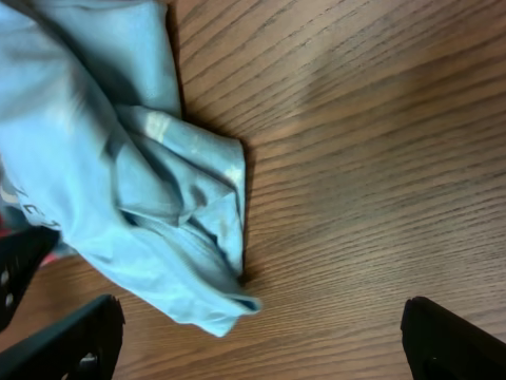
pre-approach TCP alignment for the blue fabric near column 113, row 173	8.2 centimetres left, 0.1 centimetres up
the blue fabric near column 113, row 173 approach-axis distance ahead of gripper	10.2 centimetres
